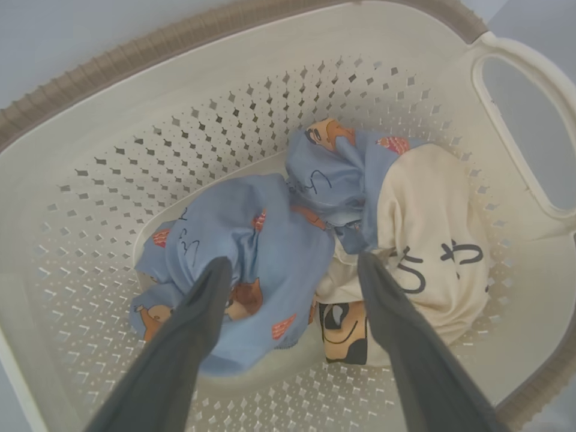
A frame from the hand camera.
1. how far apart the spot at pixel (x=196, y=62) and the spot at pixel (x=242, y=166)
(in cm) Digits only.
10.6
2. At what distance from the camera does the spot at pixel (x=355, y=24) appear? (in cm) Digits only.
17.2
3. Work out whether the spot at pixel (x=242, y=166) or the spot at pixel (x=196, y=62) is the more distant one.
spot at pixel (x=242, y=166)
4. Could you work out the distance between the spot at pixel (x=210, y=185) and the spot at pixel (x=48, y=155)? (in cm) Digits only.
12.0
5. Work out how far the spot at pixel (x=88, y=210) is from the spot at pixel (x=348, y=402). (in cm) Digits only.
21.3
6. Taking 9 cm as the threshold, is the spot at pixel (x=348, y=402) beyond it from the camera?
Yes
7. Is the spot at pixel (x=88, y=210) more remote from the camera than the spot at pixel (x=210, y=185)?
No
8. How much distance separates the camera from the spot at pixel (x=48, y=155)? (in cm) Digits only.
15.8
